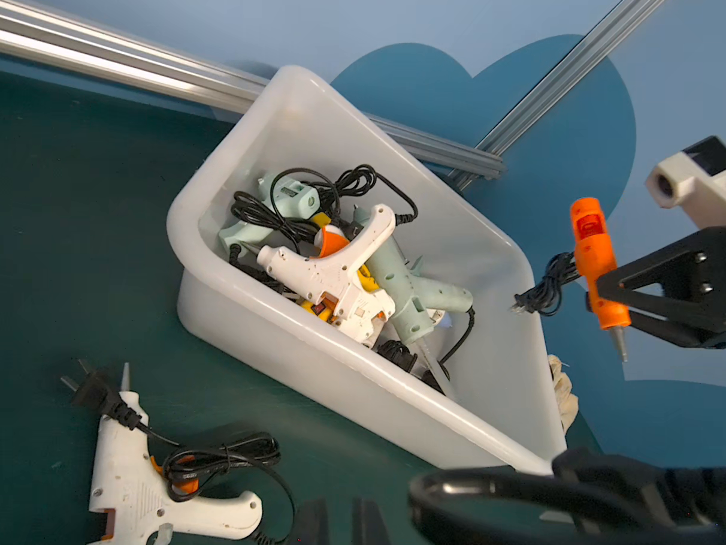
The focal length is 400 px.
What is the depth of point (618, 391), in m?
0.692
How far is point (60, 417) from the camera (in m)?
0.264
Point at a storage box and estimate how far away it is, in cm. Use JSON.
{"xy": [300, 128], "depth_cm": 45.9}
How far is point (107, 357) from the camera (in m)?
0.297
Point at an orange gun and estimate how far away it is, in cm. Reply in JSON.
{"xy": [595, 260], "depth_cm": 31.5}
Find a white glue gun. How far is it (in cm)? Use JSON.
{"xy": [128, 485], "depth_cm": 25.3}
